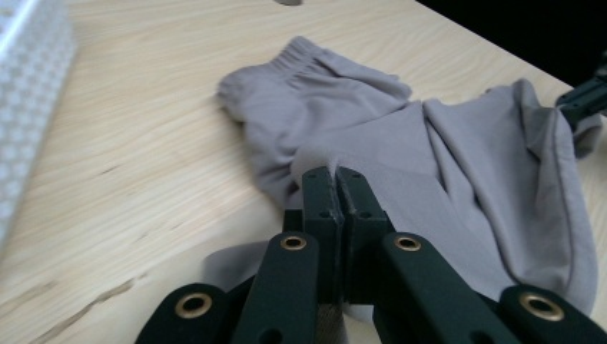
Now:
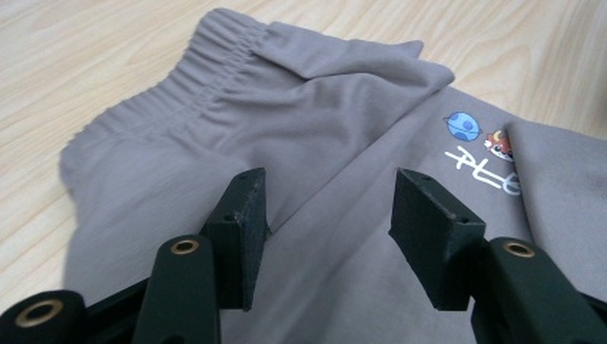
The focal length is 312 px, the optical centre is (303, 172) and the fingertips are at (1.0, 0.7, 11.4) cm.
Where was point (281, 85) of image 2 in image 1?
[327, 75]
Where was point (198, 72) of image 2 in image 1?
[287, 62]
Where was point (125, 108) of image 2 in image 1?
[248, 69]
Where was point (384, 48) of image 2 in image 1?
[379, 73]
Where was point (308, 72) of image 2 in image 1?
[340, 73]
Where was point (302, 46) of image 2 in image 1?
[339, 61]
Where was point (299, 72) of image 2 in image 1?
[336, 71]
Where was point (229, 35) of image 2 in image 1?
[305, 48]
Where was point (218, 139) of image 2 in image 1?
[292, 93]
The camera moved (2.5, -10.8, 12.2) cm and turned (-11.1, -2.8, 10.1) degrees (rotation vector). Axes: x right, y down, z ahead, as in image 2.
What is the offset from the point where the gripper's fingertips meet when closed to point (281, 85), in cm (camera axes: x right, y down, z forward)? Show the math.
In image 1: (327, 75)
Lens distortion: small
Corrected for the turn = (327, 75) rotated by (11.1, 2.8, -10.1) degrees = (320, -1)
Shift in y = -1 - 85 = -86 px
Pixels from centre = -1 - 172 = -173 px
Depth = (focal length · move down - pixels from centre · move ahead) / shift = (312 · (-10.8) - (-173) · 12.2) / (-86) = (-3369.6 - (-2110.6)) / (-86) = -1259 / (-86) = 14.6 cm
Right of the camera = (x - centre x) · depth / focal length = (281 - 303) · 14.6 / 312 = -1.0 cm
Down from the camera = (y - centre y) · depth / focal length = (85 - 172) · 14.6 / 312 = -4.1 cm
Offset = (right, down, depth) - fingertips = (-1.0, -4.1, 14.6) - (1.0, 0.7, 11.4) = (-2.0, -4.8, 3.2) cm
Between the fingers? no
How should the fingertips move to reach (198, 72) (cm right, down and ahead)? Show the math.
In image 1: (287, 62)
Lens distortion: small
Corrected for the turn = (287, 62) rotated by (11.1, 2.8, -10.1) degrees = (275, -7)
Shift in y = -7 - 72 = -79 px
Pixels from centre = -7 - 172 = -179 px
Depth = (focal length · move down - pixels from centre · move ahead) / shift = (312 · (-10.8) - (-179) · 12.2) / (-79) = (-3369.6 - (-2183.8)) / (-79) = -1185.8 / (-79) = 15.0 cm
Right of the camera = (x - centre x) · depth / focal length = (198 - 303) · 15.0 / 312 = -5.0 cm
Down from the camera = (y - centre y) · depth / focal length = (72 - 172) · 15.0 / 312 = -4.8 cm
Offset = (right, down, depth) - fingertips = (-5.0, -4.8, 15.0) - (1.0, 0.7, 11.4) = (-6.0, -5.5, 3.6) cm
Between the fingers? no
